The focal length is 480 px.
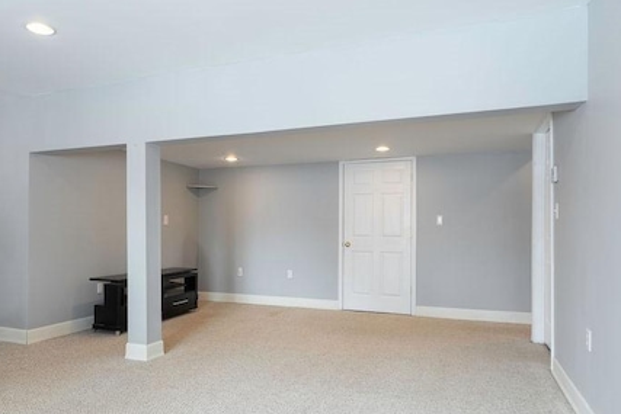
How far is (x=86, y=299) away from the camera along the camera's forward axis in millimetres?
4925

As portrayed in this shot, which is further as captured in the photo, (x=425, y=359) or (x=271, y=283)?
(x=271, y=283)

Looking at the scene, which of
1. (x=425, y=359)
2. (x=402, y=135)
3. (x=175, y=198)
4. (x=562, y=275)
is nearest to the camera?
(x=562, y=275)

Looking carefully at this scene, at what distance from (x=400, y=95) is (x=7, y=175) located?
368cm

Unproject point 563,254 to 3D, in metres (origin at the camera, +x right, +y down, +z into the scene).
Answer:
(1.64, 0.32, 3.22)

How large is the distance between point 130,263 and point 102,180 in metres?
1.64

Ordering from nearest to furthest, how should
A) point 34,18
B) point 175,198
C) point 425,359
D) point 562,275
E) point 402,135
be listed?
point 34,18 → point 562,275 → point 425,359 → point 402,135 → point 175,198

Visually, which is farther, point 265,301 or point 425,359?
point 265,301

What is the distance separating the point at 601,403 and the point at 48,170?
15.3 feet

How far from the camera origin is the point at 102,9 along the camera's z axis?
265 cm

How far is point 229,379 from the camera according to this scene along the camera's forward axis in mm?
3362

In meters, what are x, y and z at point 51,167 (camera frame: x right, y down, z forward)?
(-2.50, -0.38, 4.54)

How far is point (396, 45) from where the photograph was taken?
10.3ft

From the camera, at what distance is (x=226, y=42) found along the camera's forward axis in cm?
316

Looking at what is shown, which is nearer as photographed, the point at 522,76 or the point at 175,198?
the point at 522,76

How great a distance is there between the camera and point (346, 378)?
3.45m

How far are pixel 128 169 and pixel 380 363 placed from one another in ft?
8.56

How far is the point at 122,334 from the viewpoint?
4.71 m

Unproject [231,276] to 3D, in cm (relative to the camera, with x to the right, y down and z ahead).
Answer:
(-118, 105, 707)

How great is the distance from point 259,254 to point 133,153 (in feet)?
10.9

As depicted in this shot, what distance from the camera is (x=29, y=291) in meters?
4.30

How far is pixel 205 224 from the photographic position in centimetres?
725

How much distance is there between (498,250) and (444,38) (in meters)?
3.49
